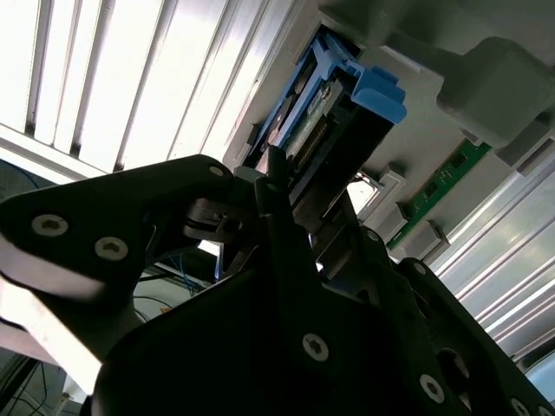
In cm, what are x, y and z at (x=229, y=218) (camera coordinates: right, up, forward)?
(-1.5, -0.4, 11.0)

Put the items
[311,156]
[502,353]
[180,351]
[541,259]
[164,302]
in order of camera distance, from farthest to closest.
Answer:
[164,302] > [541,259] > [311,156] > [502,353] > [180,351]

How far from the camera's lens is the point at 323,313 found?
7.4 cm

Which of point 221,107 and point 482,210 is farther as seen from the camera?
point 482,210

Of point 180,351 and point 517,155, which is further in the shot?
point 517,155

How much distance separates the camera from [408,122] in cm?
25.6

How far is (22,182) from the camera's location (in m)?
1.301

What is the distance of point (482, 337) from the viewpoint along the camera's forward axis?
3.85 inches

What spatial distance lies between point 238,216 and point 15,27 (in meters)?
0.267

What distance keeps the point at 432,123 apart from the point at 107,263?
9.92 inches

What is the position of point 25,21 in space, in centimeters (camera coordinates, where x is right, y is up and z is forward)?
(-18.3, 13.5, 24.9)

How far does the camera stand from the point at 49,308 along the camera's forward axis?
6.4 cm

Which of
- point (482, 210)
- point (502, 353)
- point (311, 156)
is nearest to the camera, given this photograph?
point (502, 353)

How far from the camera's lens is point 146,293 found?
137.8 cm

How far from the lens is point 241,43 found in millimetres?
245

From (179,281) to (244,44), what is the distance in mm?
1209

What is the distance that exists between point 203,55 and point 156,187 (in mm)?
194

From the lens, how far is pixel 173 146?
294 millimetres

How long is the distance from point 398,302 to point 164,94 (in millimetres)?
245

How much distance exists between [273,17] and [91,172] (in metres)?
0.209

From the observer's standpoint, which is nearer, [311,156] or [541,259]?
[311,156]

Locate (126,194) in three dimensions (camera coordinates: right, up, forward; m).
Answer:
(-0.037, 0.003, 0.084)

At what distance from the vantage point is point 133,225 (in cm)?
7.6
